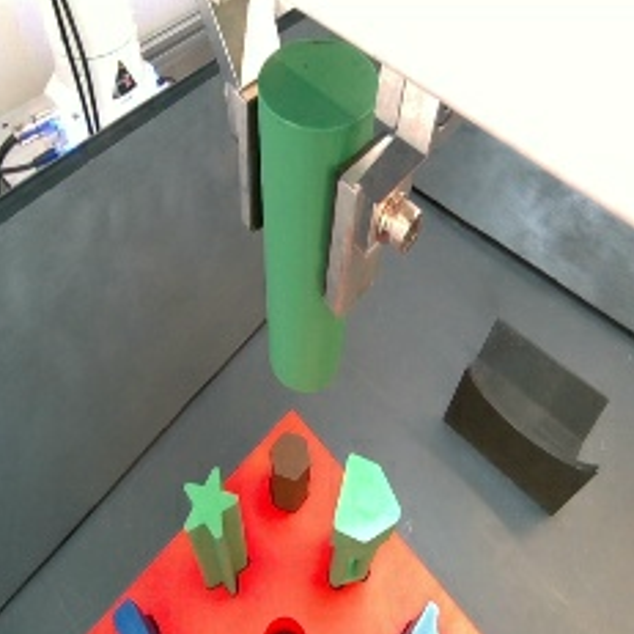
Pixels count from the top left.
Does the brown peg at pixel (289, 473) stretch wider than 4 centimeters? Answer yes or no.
No

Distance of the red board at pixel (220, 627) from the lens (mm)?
325 millimeters

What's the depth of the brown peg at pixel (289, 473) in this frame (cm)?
32.9 centimeters

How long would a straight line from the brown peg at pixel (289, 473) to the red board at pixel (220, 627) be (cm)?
10.2 centimeters

